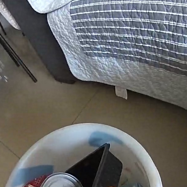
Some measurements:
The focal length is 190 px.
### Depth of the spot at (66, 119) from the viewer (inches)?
about 27.3 inches

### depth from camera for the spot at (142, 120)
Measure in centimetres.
about 56.1 centimetres

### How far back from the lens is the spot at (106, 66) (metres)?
about 0.537 metres

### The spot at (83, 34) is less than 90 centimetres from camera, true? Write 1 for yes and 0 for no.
1

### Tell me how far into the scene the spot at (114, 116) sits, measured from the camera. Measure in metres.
about 0.617 metres

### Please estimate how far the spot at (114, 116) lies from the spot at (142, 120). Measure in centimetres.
about 9.9 centimetres

